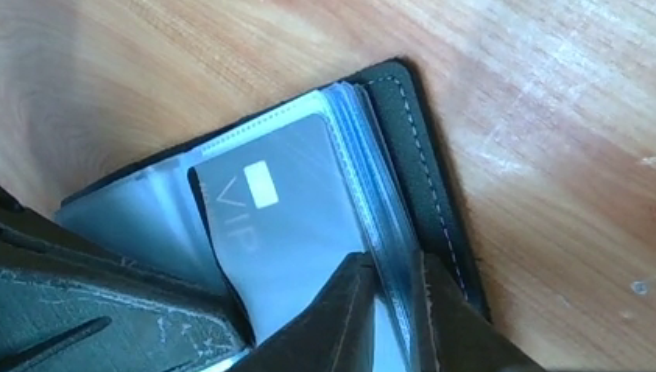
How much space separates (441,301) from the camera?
4.23 inches

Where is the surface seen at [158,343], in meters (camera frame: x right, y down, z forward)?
(-0.044, 0.042, 0.182)

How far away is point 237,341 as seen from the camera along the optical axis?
18.0 cm

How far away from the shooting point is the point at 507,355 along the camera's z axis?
85 millimetres

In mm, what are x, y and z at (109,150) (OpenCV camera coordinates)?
(-71, -12, 227)

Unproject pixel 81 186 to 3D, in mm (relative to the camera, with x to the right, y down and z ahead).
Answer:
(-85, 0, 243)

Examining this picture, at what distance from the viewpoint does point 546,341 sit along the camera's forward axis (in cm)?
14.1

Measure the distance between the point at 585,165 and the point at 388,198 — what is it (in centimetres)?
4.2

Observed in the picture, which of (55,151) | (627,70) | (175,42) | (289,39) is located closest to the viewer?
(627,70)

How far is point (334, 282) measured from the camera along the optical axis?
12.3cm

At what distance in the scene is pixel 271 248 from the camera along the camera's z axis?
17.0 centimetres

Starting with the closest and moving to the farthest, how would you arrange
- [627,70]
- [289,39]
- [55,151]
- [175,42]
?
[627,70] → [289,39] → [175,42] → [55,151]

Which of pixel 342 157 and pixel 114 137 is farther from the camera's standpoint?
pixel 114 137

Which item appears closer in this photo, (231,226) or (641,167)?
(641,167)

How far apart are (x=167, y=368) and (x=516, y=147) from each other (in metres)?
0.11

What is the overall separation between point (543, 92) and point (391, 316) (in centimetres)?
6.0

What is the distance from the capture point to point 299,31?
0.530ft

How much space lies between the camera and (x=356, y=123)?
145 millimetres

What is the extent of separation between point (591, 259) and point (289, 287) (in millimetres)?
75

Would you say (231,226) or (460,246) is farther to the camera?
(231,226)

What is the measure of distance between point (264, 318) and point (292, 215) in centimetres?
3.3

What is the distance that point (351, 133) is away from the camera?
0.479ft

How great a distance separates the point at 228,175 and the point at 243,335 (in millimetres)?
44
